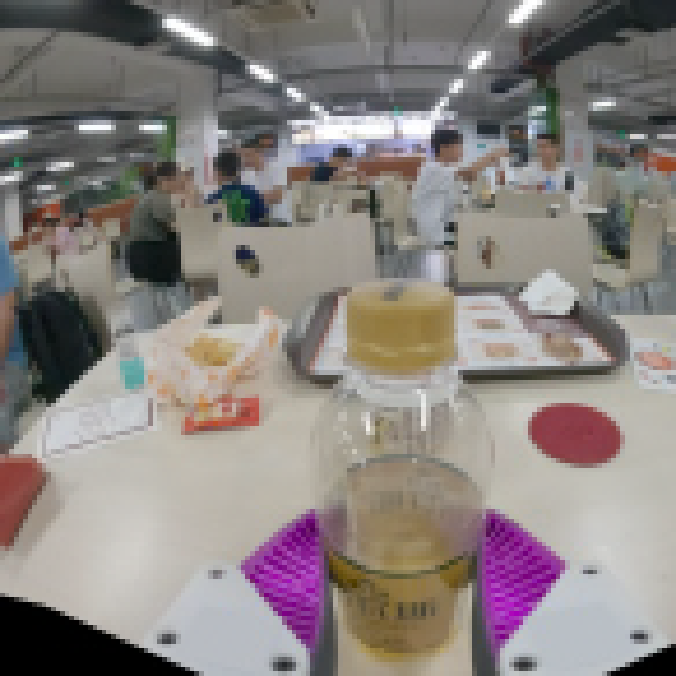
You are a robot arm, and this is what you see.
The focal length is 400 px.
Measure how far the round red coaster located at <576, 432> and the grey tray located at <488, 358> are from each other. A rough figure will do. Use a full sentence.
Taking depth into account, the round red coaster located at <576, 432> and the grey tray located at <488, 358> are 147 millimetres apart.

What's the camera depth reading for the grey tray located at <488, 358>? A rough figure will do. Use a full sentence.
Seen from the camera, the grey tray located at <488, 358> lies at a depth of 434 millimetres.

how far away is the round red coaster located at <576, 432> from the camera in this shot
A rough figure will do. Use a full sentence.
The round red coaster located at <576, 432> has a depth from the camera of 306 millimetres.

